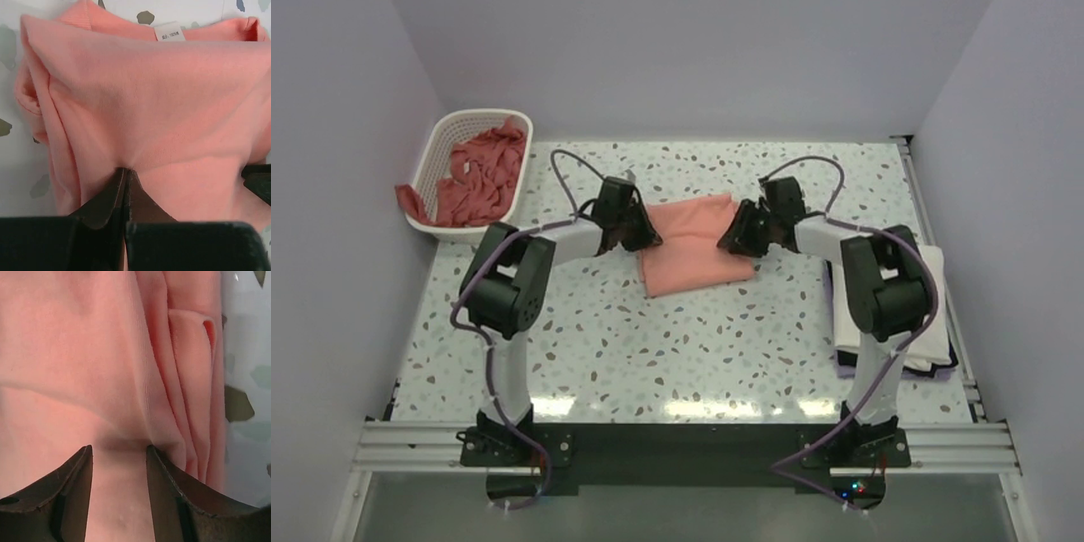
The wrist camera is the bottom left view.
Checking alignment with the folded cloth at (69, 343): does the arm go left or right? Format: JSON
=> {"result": "left"}
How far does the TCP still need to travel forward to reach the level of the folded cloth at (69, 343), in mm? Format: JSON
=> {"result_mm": 46}
